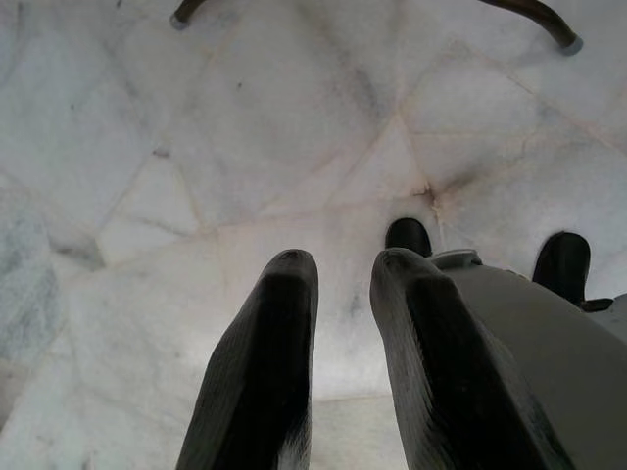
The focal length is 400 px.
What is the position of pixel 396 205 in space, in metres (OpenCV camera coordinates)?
(0.131, -0.047, 0.659)

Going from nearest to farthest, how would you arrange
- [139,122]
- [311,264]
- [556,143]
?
[311,264], [556,143], [139,122]

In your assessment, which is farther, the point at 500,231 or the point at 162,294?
the point at 162,294

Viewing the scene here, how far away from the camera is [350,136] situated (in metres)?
0.666

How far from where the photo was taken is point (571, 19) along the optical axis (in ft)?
2.026

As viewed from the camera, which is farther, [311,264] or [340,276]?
[340,276]

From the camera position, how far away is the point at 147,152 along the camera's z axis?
2.371ft

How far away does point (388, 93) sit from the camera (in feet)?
2.154

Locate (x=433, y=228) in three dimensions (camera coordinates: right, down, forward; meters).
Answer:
(0.191, -0.008, 0.652)

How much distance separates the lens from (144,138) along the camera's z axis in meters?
0.723

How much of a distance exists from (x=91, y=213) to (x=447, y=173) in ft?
2.126

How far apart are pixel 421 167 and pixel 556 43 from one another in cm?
28.1

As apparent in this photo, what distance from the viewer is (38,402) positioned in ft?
2.577

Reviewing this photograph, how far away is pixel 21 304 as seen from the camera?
778 millimetres

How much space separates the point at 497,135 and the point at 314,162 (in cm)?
29.7

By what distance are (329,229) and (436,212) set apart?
178mm

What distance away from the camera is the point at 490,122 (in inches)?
25.09

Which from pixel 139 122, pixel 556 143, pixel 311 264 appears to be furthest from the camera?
pixel 139 122

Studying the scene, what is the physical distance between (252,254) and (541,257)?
475mm

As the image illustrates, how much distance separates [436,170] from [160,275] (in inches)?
20.56

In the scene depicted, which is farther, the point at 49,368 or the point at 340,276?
the point at 49,368

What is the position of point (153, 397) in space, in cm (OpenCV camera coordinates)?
(-31.1, 31.1, 75.1)

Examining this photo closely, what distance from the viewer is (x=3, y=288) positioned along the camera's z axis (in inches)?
30.78
